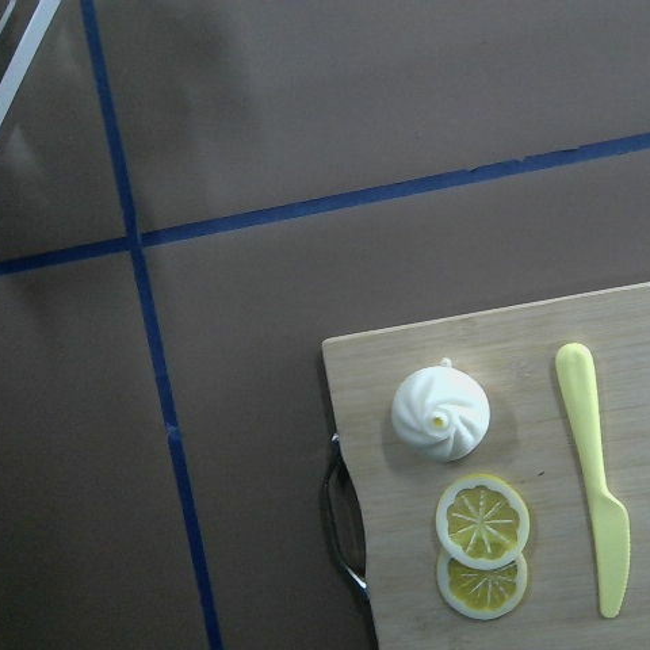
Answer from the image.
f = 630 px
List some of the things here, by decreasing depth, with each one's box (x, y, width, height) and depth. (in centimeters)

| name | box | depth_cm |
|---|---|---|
| lemon slice | [436, 551, 92, 69] | 40.1 |
| lemon slice | [436, 474, 93, 96] | 39.6 |
| yellow plastic knife | [555, 343, 75, 275] | 38.2 |

